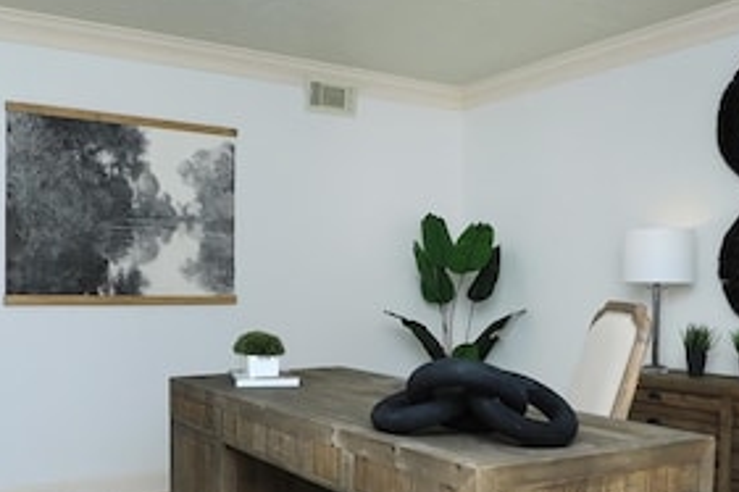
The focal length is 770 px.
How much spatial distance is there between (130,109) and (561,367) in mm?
2965

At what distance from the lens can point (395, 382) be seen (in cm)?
270

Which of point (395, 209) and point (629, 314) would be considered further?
point (395, 209)

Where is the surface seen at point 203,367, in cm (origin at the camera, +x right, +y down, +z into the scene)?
(-98, 72, 443)

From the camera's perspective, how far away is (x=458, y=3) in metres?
3.80

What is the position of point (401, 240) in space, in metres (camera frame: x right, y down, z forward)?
(0.20, -0.02, 5.30)

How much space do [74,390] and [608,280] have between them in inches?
121

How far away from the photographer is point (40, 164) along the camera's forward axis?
3.96 m

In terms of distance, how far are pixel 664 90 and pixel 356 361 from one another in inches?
95.9

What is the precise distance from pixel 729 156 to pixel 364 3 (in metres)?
1.94

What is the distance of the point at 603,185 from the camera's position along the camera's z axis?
459cm

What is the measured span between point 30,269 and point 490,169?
302cm

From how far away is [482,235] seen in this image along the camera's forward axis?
5.01m

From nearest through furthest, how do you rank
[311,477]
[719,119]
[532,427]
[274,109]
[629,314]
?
1. [532,427]
2. [311,477]
3. [629,314]
4. [719,119]
5. [274,109]

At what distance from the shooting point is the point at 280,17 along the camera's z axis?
3.99m

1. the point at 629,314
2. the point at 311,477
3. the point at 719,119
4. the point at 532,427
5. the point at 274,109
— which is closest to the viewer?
the point at 532,427

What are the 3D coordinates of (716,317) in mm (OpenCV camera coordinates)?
(1733, 367, 3944)

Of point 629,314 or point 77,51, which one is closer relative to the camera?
point 629,314

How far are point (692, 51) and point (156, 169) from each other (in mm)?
2927

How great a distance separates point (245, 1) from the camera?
3.76 metres

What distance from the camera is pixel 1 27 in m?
3.85

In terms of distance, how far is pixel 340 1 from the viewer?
3.77 metres

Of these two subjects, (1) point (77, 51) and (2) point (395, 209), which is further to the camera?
(2) point (395, 209)
